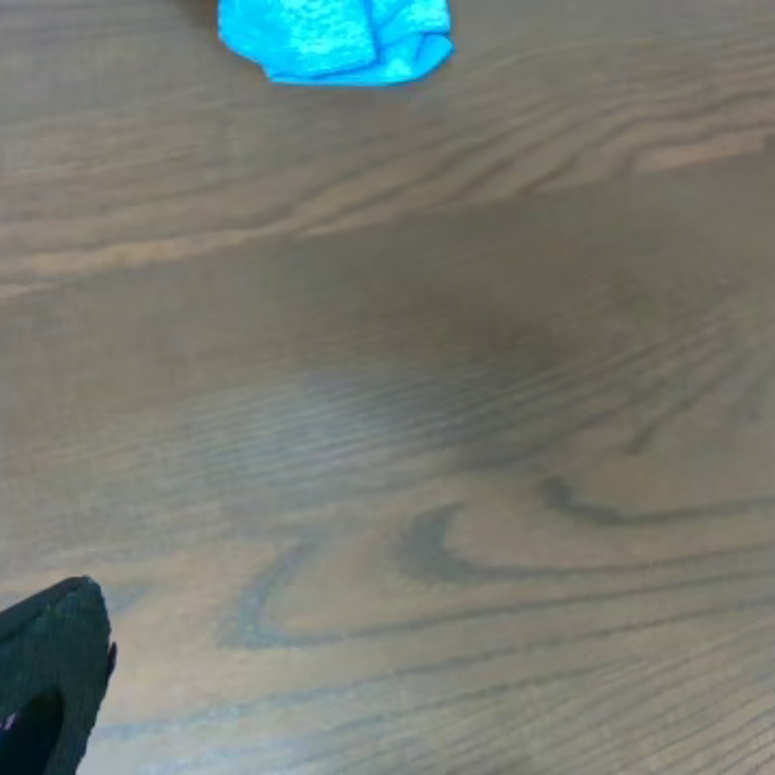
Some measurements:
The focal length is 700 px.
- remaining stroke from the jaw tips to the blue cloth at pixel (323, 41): 42.3 centimetres
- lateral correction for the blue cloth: left
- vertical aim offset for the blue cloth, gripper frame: up: 8.6 centimetres
